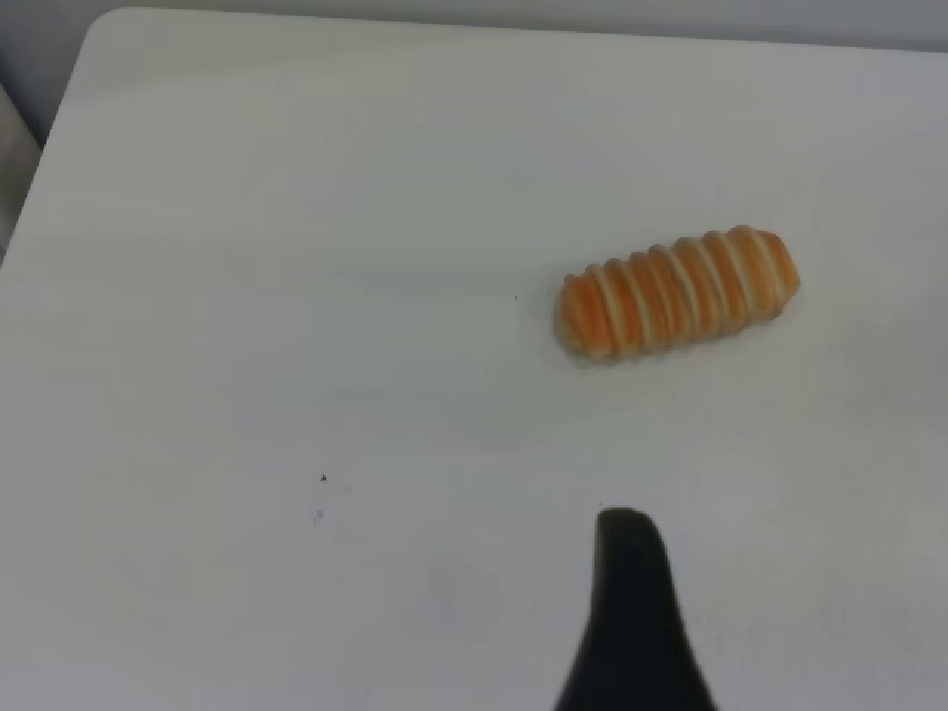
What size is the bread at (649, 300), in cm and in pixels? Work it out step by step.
Real size ≈ 14.7 cm
Opposite edges: (557, 325), (793, 263)
Size in pixels = sqrt((793 - 557)^2 + (325 - 263)^2) = 244 px
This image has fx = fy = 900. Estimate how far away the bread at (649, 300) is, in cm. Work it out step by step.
Depth = focal length * real size / size in pixels = 900 * 14.7 / 244 = 54.2 cm
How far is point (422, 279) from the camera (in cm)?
56.8
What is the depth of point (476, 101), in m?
0.640
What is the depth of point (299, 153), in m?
0.612
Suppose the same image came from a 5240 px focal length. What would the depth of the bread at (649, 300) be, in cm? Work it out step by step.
Depth = focal length * real size / size in pixels = 5240 * 14.7 / 244 = 315.7 cm
